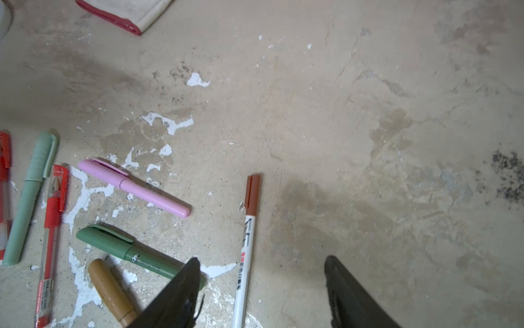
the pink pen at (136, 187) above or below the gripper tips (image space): above
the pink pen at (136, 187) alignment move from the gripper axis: left: 13.5 centimeters; down: 2.2 centimeters
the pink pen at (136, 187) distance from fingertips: 17.1 centimeters
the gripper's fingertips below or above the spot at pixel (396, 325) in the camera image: above
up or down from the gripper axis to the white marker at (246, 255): down
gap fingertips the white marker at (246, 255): 8.9 centimeters
